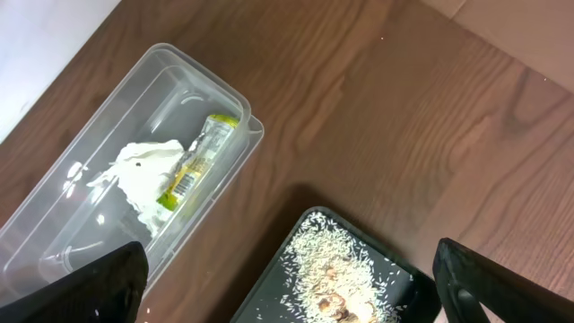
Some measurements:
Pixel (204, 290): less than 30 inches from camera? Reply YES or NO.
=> YES
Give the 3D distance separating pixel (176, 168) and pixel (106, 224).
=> In the real scene, pixel (176, 168) and pixel (106, 224) are separated by 5.0 inches, point to point.
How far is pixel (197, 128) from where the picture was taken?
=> The distance from the camera to pixel (197, 128) is 15.4 inches.
